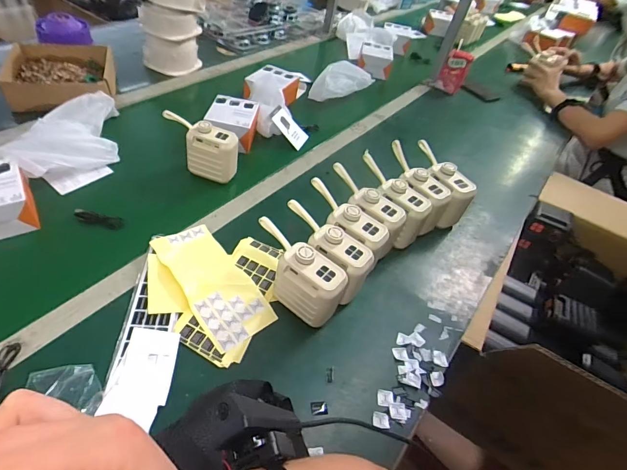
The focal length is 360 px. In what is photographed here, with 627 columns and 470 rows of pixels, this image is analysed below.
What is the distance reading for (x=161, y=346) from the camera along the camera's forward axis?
1.425ft

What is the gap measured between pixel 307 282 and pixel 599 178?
3.699ft

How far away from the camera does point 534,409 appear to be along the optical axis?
0.578 m

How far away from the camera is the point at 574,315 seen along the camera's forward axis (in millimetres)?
801

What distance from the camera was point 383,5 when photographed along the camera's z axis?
165.4 centimetres

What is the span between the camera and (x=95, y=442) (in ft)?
0.442

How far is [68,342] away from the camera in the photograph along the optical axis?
427mm

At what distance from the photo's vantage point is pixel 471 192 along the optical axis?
2.114ft

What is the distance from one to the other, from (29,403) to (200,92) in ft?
3.426

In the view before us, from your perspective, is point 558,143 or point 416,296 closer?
point 416,296

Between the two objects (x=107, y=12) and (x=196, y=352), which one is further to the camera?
(x=107, y=12)

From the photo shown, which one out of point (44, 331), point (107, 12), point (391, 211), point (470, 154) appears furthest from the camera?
point (107, 12)

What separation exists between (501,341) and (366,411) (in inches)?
13.99

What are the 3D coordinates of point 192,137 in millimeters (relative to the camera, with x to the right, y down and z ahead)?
(-221, -177, 641)

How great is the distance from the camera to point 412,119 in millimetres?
988

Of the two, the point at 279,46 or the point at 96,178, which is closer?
the point at 96,178

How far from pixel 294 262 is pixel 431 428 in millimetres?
1065

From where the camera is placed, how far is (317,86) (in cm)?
98.2

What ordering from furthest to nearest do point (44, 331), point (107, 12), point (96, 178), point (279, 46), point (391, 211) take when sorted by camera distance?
point (107, 12), point (279, 46), point (96, 178), point (391, 211), point (44, 331)

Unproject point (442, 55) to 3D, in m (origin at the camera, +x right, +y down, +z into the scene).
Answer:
(0.379, -0.534, 1.127)

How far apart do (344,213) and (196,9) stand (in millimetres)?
726

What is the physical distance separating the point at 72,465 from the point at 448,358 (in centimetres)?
48.6

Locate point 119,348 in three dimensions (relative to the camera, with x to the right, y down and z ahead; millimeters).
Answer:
(-240, 139, 428)
